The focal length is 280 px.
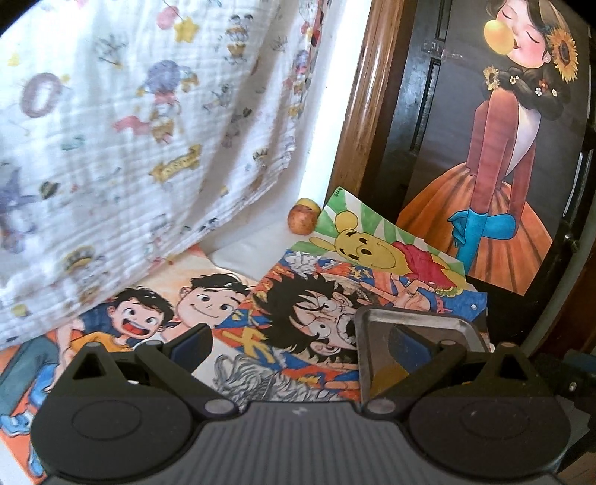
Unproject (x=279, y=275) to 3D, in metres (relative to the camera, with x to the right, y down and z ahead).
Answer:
(-0.033, 0.026, 0.433)

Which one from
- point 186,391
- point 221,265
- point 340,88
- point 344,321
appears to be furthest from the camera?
point 340,88

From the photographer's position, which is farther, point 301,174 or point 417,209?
point 417,209

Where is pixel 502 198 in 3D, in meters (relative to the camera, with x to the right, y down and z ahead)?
(0.654, -0.198, 0.704)

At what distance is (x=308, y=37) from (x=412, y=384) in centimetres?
52.6

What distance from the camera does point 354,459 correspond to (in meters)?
0.041

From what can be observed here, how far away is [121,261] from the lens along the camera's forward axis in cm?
24.9

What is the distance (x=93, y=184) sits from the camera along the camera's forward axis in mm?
185

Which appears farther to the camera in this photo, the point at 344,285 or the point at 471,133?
the point at 471,133

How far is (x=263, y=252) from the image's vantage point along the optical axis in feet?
1.618

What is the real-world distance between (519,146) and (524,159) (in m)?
0.047

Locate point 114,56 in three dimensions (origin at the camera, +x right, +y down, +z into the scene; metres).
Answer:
(-0.152, -0.166, 0.141)

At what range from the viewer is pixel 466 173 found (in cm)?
71.7

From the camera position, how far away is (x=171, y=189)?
10.84 inches

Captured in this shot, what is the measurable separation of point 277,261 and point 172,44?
37.0 centimetres

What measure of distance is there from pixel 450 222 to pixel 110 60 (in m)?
0.917

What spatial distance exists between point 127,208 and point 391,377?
0.991 feet

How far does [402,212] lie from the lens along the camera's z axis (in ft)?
2.731

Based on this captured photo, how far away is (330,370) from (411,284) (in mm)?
237

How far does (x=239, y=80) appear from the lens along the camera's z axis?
0.934 feet

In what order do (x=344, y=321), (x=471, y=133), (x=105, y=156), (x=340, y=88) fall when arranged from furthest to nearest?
(x=471, y=133) > (x=340, y=88) > (x=344, y=321) > (x=105, y=156)

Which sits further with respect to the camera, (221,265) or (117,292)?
(221,265)

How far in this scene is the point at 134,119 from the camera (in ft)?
0.634
